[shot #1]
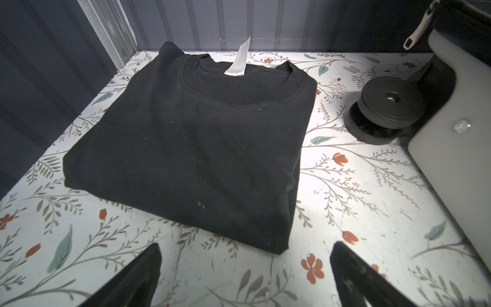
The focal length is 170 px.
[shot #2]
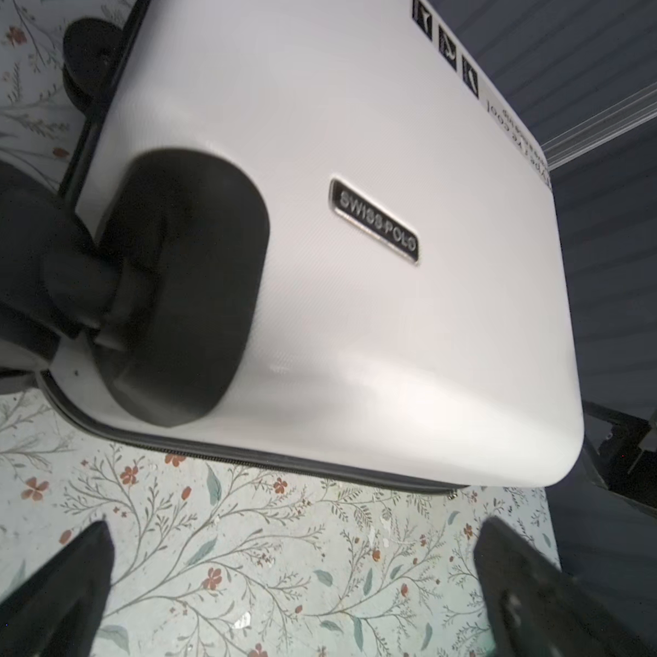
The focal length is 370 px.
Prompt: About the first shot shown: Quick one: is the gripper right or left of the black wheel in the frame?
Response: left

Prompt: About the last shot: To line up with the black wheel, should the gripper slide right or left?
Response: left

